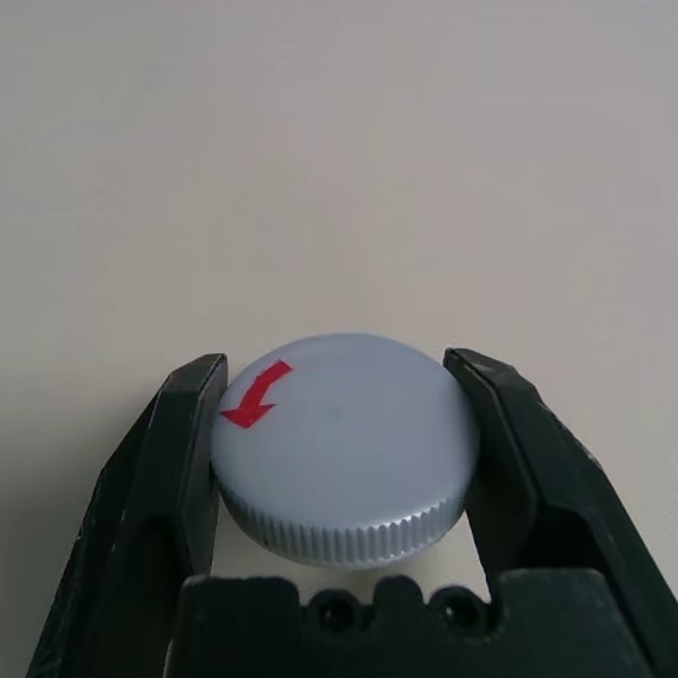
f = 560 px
**Question:** I'm wondering whether the round grey cap is less wide than 3.2 cm. Answer yes or no.
**Answer:** No

**Question:** Tell me the distance from the viewpoint to the round grey cap. Answer in a sentence.
**Answer:** It's about 9 cm away.

